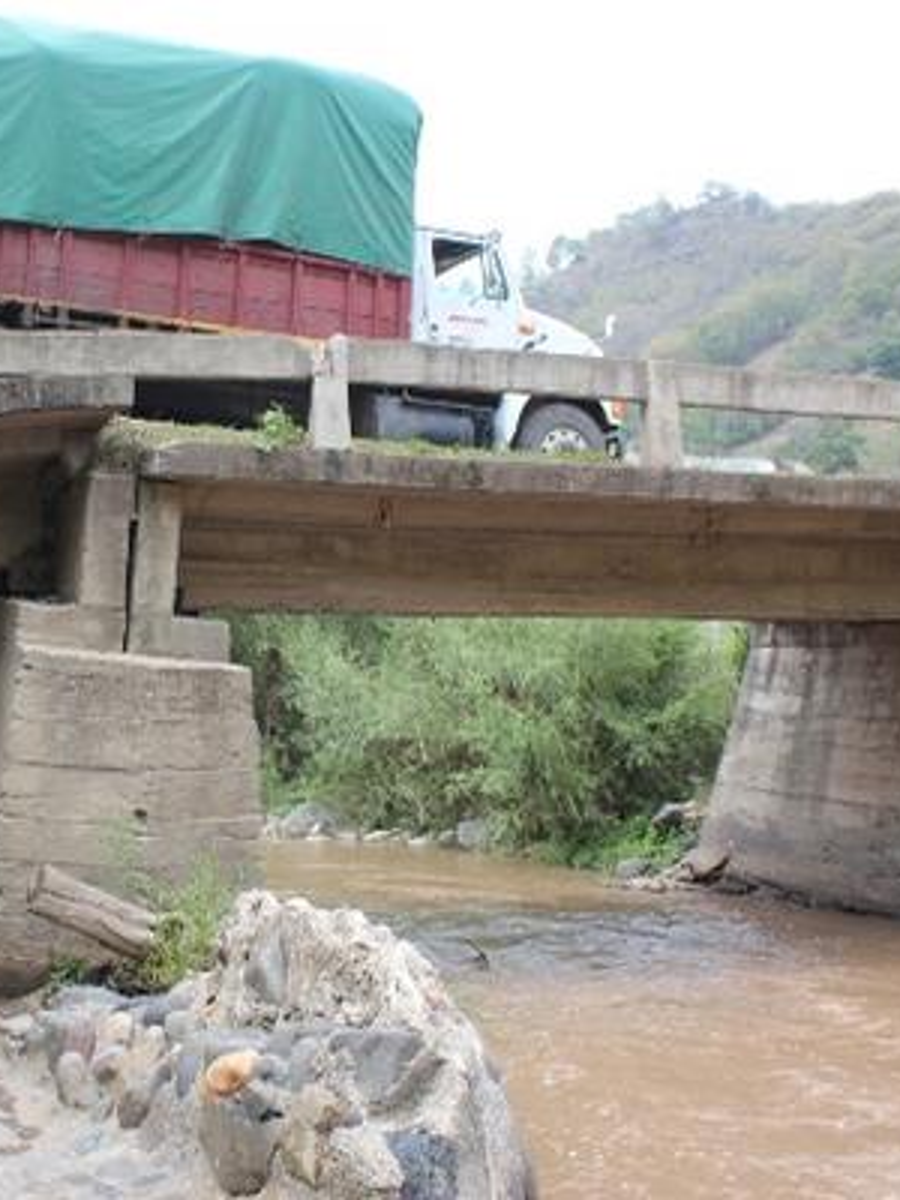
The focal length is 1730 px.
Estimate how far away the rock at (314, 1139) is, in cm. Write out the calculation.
Opposite edges: (337, 1088), (290, 1175)
Actual span ≈ 29.7 cm
Span in pixels = sqrt((337 - 290)^2 + (1175 - 1088)^2) = 99 px
Distance from the camera = focal length * actual span / span in pixels = 1730 * 29.7 / 99 = 519.0 cm
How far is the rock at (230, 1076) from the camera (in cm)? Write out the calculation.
Opposite edges: (200, 1083), (261, 1062)
Actual span ≈ 20.9 cm
Span in pixels = sqrt((261 - 200)^2 + (1083 - 1062)^2) = 65 px
Distance from the camera = focal length * actual span / span in pixels = 1730 * 20.9 / 65 = 556.3 cm
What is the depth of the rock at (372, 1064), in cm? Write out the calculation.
Opposite edges: (329, 1046), (427, 1047)
Actual span ≈ 30.7 cm
Span in pixels = sqrt((427 - 329)^2 + (1047 - 1046)^2) = 98 px
Distance from the camera = focal length * actual span / span in pixels = 1730 * 30.7 / 98 = 541.9 cm
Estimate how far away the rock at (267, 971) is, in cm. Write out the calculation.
Opposite edges: (273, 938), (273, 1004)
Actual span ≈ 25.8 cm
Span in pixels = 1004 - 938 = 66 px
Distance from the camera = focal length * actual span / span in pixels = 1730 * 25.8 / 66 = 676.3 cm
